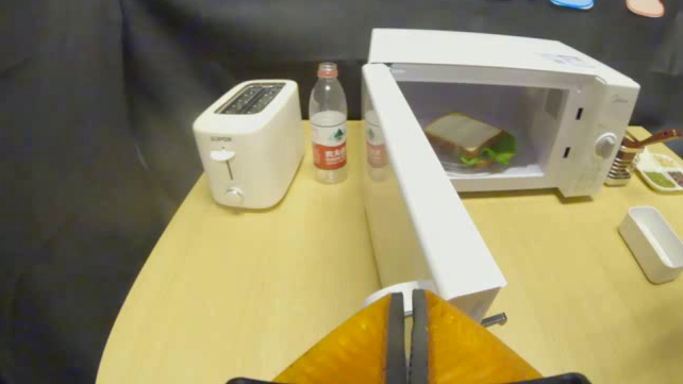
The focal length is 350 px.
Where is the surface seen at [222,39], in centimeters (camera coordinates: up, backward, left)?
(40.5, -72.7, 31.2)

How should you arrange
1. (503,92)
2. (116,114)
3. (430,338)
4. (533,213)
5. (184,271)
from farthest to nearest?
(116,114)
(503,92)
(533,213)
(184,271)
(430,338)

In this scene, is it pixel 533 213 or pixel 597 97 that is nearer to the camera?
pixel 597 97

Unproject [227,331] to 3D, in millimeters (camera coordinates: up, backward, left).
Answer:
(-210, -397, 156)

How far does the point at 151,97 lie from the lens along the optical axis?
83.3cm

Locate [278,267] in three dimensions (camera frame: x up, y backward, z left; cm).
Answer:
(-12.9, -49.2, 9.7)

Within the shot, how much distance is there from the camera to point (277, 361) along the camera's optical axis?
1.192ft

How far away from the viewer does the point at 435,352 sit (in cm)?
9.7

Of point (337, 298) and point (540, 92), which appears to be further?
point (540, 92)

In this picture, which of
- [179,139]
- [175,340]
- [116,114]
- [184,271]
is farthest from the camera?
[179,139]

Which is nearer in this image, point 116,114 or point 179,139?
point 116,114

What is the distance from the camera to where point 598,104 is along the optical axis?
1.332ft

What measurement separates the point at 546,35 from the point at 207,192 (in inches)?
36.28

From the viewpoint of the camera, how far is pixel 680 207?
18.30 inches

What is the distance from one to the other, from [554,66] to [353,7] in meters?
0.481

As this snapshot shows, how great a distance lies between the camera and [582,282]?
40.4 centimetres

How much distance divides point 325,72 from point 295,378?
0.536 m

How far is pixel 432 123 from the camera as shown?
0.665 metres

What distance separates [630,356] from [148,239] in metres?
1.166

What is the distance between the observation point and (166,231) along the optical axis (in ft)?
1.804

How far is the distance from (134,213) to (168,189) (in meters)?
0.187

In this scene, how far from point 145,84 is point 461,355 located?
1.008 meters

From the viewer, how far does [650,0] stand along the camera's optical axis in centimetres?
52.2
